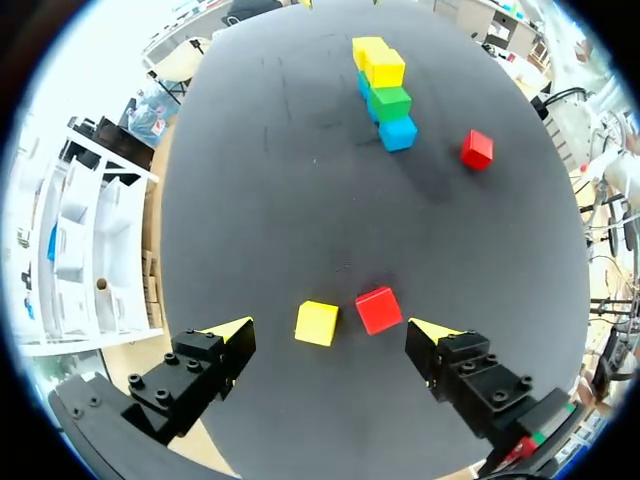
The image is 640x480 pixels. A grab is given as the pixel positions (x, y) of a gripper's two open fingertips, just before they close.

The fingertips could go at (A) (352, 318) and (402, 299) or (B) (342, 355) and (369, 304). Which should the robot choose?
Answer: A

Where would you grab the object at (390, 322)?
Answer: [[350, 318], [403, 295]]

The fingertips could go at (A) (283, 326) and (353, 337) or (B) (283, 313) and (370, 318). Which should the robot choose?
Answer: A

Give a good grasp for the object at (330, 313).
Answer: [[292, 313], [348, 325]]

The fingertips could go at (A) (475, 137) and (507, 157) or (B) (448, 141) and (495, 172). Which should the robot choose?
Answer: B

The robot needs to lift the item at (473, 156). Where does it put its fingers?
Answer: [[446, 137], [498, 167]]

